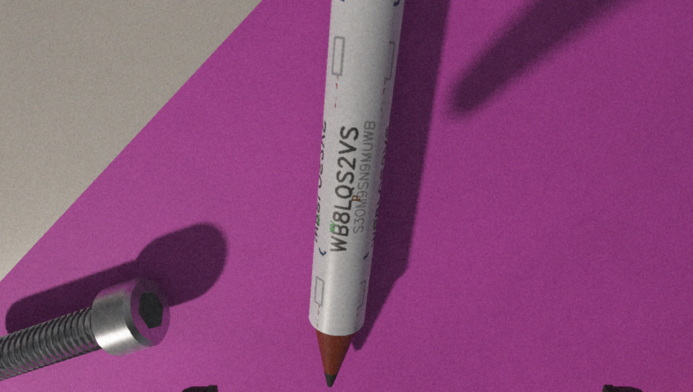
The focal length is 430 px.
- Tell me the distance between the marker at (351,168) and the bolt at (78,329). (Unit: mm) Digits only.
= 83
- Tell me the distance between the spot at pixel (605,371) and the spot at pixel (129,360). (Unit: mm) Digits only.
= 146
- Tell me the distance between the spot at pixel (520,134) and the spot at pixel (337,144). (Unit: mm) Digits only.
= 47
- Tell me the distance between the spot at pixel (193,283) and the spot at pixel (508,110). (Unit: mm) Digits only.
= 96
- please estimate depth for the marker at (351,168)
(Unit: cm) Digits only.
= 9.4
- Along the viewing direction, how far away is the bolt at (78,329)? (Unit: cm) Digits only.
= 11.1
